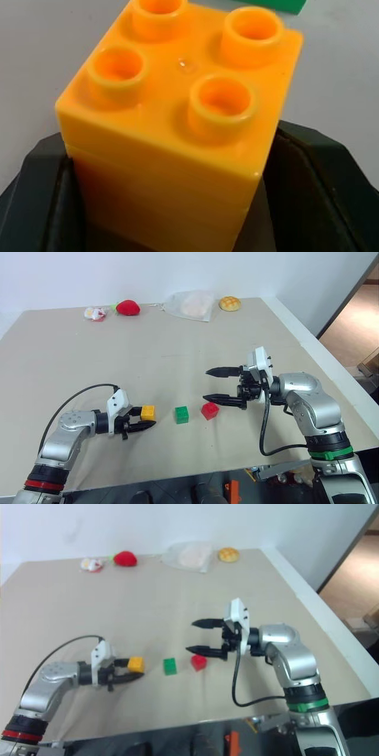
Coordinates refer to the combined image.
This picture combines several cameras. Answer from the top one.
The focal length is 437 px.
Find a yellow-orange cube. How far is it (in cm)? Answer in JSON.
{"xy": [179, 127], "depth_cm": 6.9}
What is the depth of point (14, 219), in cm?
6.5
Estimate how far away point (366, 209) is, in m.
0.064
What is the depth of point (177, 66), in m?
0.078
